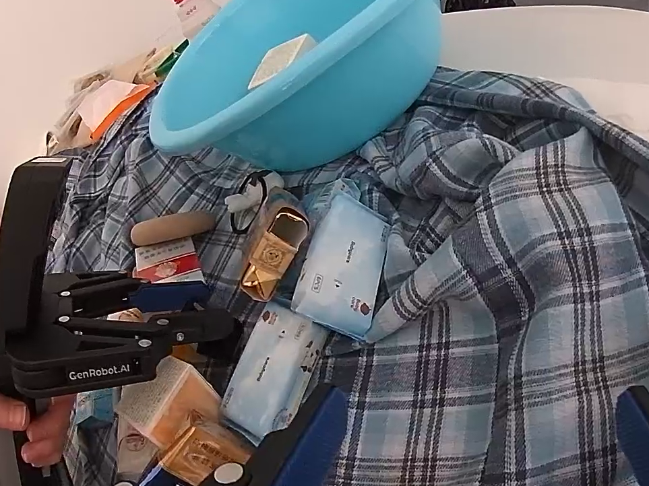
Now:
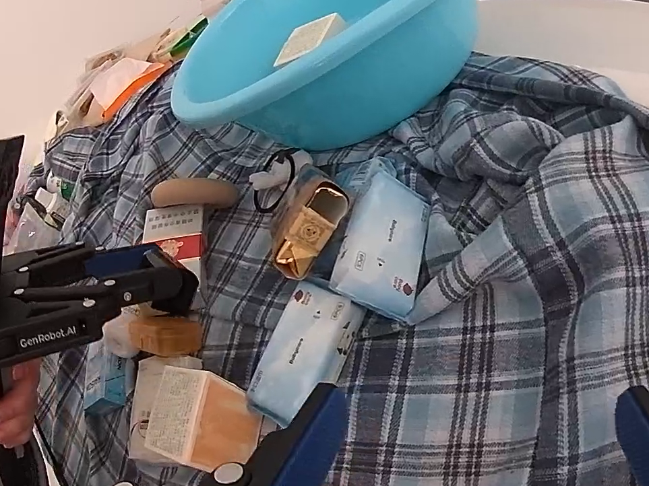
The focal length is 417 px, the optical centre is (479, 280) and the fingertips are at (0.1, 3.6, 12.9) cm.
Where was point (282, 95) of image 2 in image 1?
[251, 119]
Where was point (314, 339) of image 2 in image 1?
[279, 358]
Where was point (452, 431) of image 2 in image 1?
[408, 446]
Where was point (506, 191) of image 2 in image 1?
[463, 209]
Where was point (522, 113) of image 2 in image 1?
[481, 129]
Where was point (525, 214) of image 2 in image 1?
[474, 233]
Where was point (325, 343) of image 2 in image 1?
[289, 362]
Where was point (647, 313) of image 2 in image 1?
[598, 328]
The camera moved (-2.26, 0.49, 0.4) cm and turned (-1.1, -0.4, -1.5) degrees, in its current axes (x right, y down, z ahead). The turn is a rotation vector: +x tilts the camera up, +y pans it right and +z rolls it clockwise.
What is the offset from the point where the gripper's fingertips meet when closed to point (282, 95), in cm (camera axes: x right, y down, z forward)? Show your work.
In image 1: (251, 119)
Lens distortion: too large to triangulate
Estimated depth ≈ 19.5 cm
Right of the camera ≈ -10.9 cm
Down from the camera ≈ -10.2 cm
From the fingertips = (right, down, depth) − fingertips = (-10.9, -10.2, 19.5) − (0.1, 3.6, 12.9) = (-11.0, -13.8, 6.6) cm
If I closed now, would that point be between the fingertips? no
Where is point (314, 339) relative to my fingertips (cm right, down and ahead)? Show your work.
In image 1: (279, 358)
Lens distortion: too large to triangulate
Estimated depth ≈ 20.1 cm
Right of the camera ≈ -8.5 cm
Down from the camera ≈ 3.1 cm
From the fingertips = (right, down, depth) − fingertips = (-8.5, 3.1, 20.1) − (0.1, 3.6, 12.9) = (-8.6, -0.5, 7.2) cm
If I closed now, would that point be between the fingertips? no
